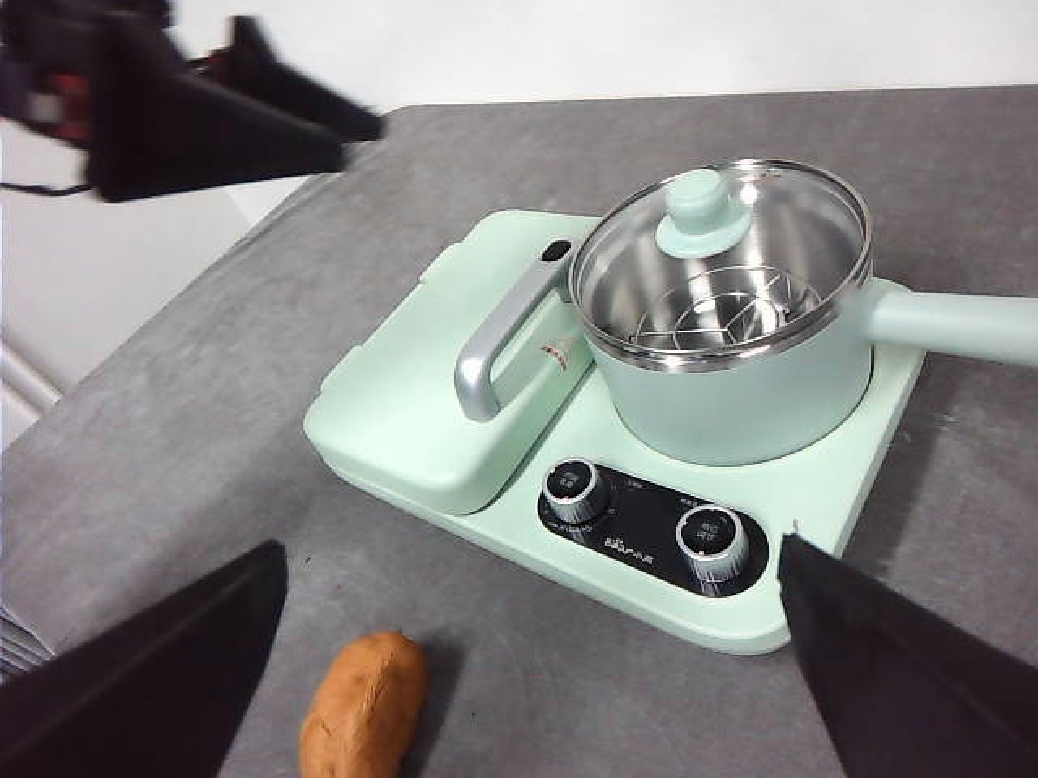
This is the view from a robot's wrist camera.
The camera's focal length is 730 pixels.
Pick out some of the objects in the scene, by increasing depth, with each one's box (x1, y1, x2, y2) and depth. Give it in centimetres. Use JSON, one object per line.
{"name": "orange sweet potato", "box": [298, 632, 428, 778], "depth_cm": 38.9}
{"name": "metal steamer rack", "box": [628, 264, 822, 353], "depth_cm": 39.4}
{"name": "pot with glass lid", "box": [456, 159, 1038, 465], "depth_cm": 39.5}
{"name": "mint green electric cooker", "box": [305, 160, 1038, 653], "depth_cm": 41.4}

